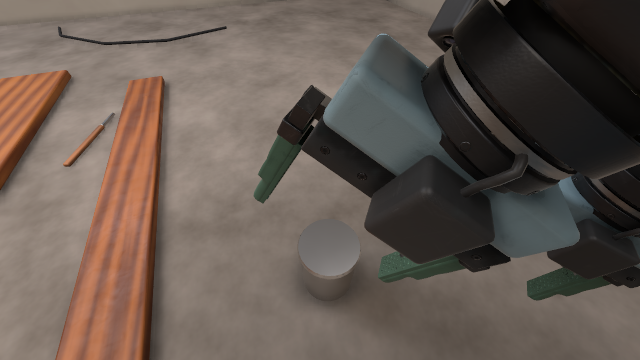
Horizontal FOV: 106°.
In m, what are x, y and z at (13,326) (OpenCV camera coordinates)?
(-0.560, 0.268, 0.444)

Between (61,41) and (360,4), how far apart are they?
2.057m

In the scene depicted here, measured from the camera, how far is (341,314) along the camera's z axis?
45.9 centimetres

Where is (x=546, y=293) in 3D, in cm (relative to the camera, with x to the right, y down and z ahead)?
(23.5, 11.8, 25.2)

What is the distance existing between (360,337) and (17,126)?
1218 millimetres

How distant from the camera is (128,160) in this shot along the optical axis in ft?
2.292

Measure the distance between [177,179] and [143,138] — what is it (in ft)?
0.703

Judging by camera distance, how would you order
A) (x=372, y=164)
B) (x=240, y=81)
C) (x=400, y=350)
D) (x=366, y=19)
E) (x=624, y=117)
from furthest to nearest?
(x=366, y=19) > (x=240, y=81) > (x=400, y=350) > (x=372, y=164) > (x=624, y=117)

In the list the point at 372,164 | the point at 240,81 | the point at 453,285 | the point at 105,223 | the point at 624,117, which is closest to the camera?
the point at 624,117

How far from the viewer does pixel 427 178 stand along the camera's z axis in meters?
0.080

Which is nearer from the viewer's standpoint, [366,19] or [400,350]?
[400,350]

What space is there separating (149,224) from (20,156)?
584mm

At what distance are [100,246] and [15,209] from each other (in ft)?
1.082

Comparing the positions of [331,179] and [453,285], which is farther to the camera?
[331,179]

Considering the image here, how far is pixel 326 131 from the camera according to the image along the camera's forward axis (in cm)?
10.1

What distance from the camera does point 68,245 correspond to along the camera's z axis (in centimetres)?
55.2

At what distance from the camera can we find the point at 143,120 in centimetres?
83.4

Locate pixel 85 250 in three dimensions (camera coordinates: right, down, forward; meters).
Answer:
(-0.495, 0.149, 0.512)

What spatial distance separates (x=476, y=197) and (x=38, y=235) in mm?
872

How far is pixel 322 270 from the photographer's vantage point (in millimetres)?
379

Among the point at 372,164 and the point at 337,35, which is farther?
the point at 337,35

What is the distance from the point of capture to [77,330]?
1.359ft

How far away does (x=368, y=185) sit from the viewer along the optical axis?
0.372 feet
